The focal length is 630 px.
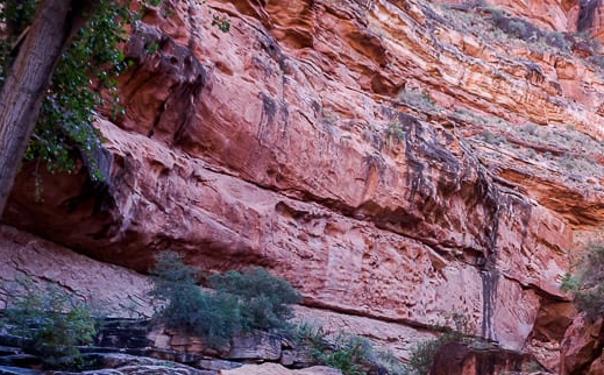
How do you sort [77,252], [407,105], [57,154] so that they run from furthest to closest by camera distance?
[407,105], [77,252], [57,154]

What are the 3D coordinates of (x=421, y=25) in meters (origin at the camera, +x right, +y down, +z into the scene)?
(8.06, -10.88, 42.07)

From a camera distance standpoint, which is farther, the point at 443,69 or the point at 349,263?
the point at 443,69

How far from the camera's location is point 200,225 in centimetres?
2152

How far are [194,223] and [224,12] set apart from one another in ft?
27.3

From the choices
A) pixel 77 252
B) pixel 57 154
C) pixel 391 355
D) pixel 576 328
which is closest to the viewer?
pixel 57 154

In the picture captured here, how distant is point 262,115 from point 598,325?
48.8ft

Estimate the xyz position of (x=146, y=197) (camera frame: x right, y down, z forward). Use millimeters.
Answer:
(-4800, 314, 20131)

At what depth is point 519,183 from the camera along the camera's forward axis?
36517mm

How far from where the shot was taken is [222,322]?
16763 mm

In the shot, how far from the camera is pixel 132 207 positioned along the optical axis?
64.3 feet

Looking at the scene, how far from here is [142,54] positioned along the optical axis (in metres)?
19.7

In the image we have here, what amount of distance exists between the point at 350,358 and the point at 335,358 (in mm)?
815

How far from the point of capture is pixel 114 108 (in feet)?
34.2

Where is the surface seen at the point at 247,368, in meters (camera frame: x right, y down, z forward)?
(-1.17, 3.92, 13.83)

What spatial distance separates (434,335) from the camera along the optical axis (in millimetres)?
27066

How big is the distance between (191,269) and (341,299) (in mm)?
7920

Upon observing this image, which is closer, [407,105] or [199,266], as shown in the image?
[199,266]

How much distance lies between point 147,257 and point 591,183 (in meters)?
28.5

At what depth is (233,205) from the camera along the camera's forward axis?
73.9ft

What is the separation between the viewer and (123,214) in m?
19.3

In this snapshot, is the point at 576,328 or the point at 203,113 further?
the point at 203,113

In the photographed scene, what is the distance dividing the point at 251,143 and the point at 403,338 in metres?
10.1
